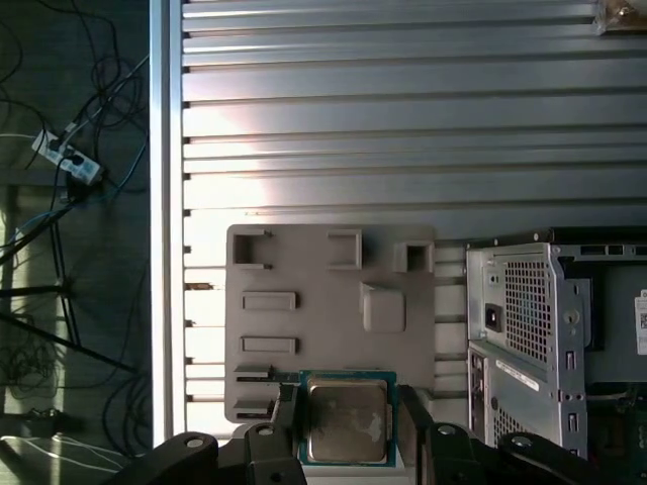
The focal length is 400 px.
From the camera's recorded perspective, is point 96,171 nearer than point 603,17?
No

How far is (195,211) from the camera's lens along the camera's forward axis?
43.4cm

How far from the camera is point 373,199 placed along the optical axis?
1.400 feet

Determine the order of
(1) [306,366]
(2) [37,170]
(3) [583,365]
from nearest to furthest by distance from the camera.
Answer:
(3) [583,365]
(1) [306,366]
(2) [37,170]

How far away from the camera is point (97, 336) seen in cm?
127.3

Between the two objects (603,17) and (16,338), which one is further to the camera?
(16,338)

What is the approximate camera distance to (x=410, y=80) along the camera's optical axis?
0.431m

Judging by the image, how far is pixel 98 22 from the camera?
1.302 m

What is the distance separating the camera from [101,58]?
1302mm

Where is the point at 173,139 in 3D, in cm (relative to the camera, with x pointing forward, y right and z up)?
(43.6, -16.4, 11.9)

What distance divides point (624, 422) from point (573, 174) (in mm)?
257

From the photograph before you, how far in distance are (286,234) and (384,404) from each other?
288mm

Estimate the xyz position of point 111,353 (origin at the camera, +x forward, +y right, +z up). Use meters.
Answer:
(1.270, -0.679, -0.337)

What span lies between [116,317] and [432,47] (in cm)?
123.0

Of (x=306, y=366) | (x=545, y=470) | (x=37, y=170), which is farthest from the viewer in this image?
(x=37, y=170)

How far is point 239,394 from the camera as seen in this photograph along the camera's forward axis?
1.363 ft

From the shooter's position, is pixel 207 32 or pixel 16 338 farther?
pixel 16 338

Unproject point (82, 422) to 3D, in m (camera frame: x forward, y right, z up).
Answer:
(1.272, -0.776, -0.563)

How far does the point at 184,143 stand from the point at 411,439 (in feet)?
1.327

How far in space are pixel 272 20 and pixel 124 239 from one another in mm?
1049

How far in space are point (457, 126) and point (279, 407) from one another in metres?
0.382

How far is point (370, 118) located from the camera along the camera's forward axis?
431 mm

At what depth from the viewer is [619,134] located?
0.421 m
